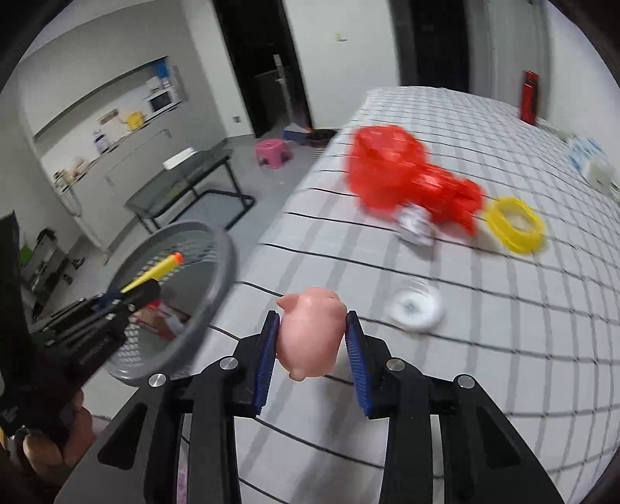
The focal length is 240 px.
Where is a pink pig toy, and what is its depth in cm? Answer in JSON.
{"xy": [313, 324], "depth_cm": 10.6}
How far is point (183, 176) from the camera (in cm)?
125.7
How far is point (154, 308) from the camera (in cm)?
34.6
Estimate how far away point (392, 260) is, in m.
0.192
